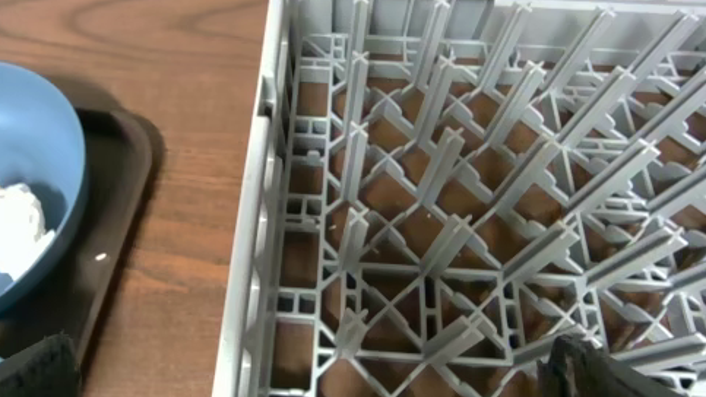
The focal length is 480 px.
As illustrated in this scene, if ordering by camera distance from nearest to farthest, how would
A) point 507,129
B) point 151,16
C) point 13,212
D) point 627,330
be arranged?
point 13,212 < point 627,330 < point 507,129 < point 151,16

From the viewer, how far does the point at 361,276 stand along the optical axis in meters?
0.306

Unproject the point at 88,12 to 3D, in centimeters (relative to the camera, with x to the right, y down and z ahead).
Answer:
(-24.2, -17.1, 41.0)

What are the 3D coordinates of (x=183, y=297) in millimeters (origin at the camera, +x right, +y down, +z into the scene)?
(-112, 65, 301)

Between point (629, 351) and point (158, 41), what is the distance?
40.8 centimetres

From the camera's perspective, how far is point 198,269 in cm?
31.1

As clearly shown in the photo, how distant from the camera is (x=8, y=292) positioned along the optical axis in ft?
0.817

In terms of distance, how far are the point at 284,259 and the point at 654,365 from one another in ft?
0.691

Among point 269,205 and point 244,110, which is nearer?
point 269,205

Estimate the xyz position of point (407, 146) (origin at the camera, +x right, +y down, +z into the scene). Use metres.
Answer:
(0.038, -0.038, 0.353)

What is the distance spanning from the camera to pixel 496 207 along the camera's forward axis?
0.332 meters

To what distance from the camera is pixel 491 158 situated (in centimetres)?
36.0

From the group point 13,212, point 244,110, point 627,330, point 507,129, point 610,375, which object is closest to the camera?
point 610,375

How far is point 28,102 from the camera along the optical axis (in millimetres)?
319

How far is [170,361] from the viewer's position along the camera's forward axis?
0.282 m

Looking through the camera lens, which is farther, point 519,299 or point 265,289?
point 519,299

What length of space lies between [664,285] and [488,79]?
18.4 centimetres

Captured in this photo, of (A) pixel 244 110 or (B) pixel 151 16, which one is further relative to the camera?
(B) pixel 151 16

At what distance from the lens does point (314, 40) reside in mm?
391

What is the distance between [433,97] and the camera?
1.025 ft

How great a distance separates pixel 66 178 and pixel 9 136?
2.65 inches

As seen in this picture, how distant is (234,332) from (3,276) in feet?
0.663

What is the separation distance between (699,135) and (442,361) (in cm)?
27.3
